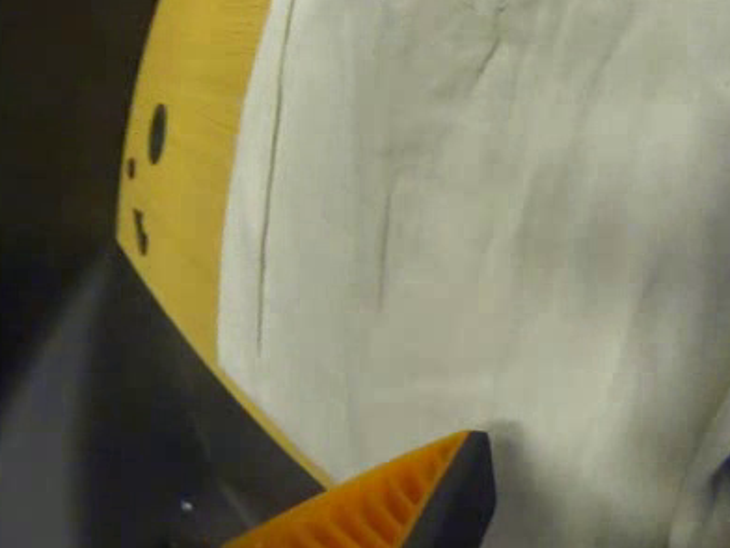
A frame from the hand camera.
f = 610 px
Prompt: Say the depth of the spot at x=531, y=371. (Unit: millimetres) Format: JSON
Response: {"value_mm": 169}

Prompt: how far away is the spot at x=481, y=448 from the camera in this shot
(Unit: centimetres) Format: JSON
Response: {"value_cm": 14.8}

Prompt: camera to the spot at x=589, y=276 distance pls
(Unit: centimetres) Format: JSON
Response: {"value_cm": 15.0}

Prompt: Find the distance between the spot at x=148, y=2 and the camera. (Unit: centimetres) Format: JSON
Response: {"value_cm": 53.0}

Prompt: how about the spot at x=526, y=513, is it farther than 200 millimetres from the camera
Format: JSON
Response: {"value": false}

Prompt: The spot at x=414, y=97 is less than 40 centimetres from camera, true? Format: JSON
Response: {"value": true}

